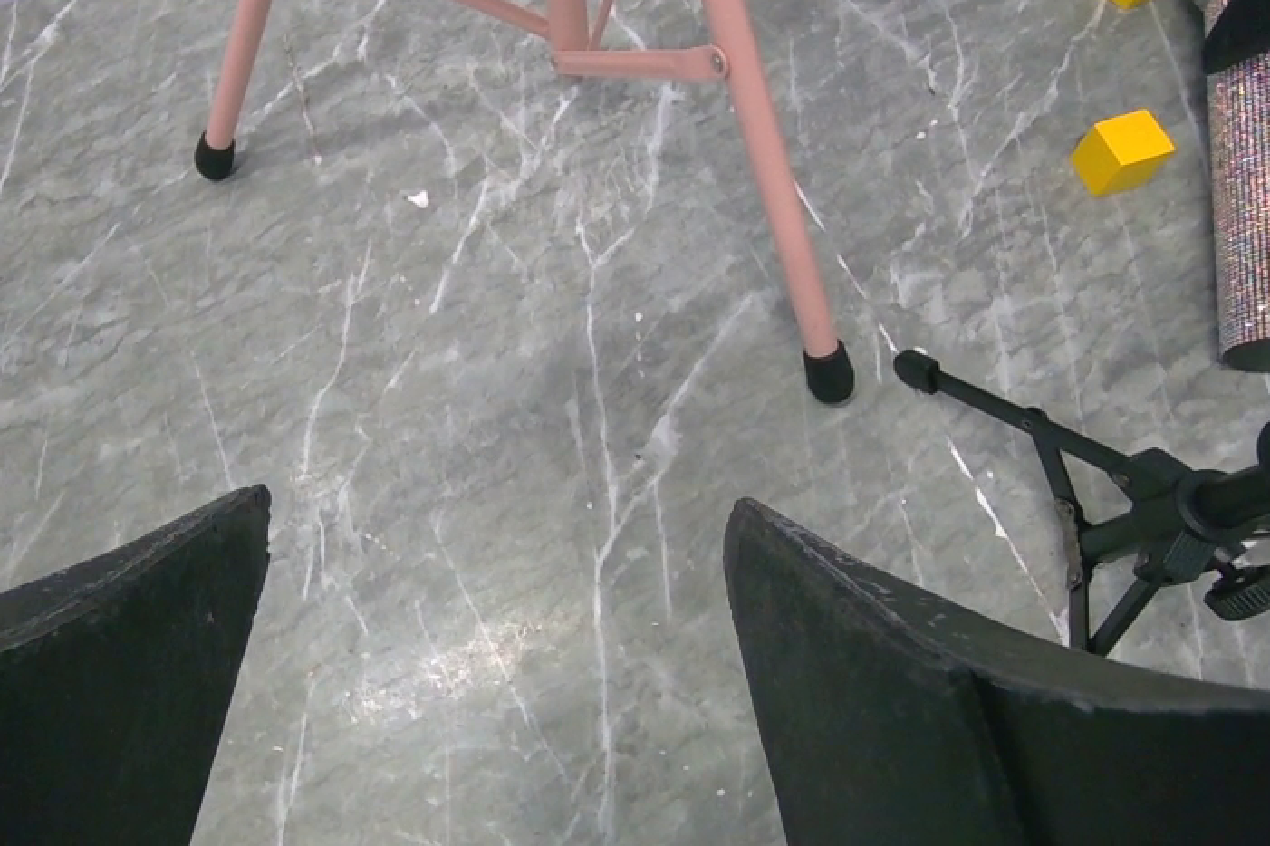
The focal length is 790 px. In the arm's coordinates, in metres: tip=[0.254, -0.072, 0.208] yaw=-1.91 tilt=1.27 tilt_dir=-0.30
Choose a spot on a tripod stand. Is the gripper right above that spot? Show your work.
Tripod stand: pixel (1198, 511)
Going straight down, the gripper lands at: (569, 632)
Gap right in the image ≈ 0.200 m
Gap up in the image ≈ 0.024 m
Image right, in the arm's axes = (cos(yaw), sin(yaw)) = (cos(-1.91), sin(-1.91)) = (-0.333, -0.943)
Image up, in the arm's axes = (-sin(yaw), cos(yaw)) = (0.943, -0.333)
Move = gap right * image right + gap up * image up = 0.200 * (-0.333, -0.943) + 0.024 * (0.943, -0.333) = (-0.044, -0.197) m
New position = tip + move = (0.254, -0.072) + (-0.044, -0.197) = (0.210, -0.269) m
Length of the move = sqrt((-0.044)^2 + (-0.197)^2) = 0.202 m
Lined up (within 0.02 m)? 0.202 >= 0.02, so no
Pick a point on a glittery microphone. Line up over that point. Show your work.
Glittery microphone: pixel (1256, 153)
Going straight down, the gripper lands at: (569, 632)
Gap right in the image ≈ 0.297 m
Gap up in the image ≈ 0.191 m
Image right, in the arm's axes = (cos(yaw), sin(yaw)) = (cos(-1.91), sin(-1.91)) = (-0.333, -0.943)
Image up, in the arm's axes = (-sin(yaw), cos(yaw)) = (0.943, -0.333)
Move = gap right * image right + gap up * image up = 0.297 * (-0.333, -0.943) + 0.191 * (0.943, -0.333) = (0.081, -0.344) m
New position = tip + move = (0.254, -0.072) + (0.081, -0.344) = (0.335, -0.416) m
Length of the move = sqrt(0.081^2 + (-0.344)^2) = 0.353 m
Lined up before moving (within 0.02 m)? 0.353 >= 0.02, so no
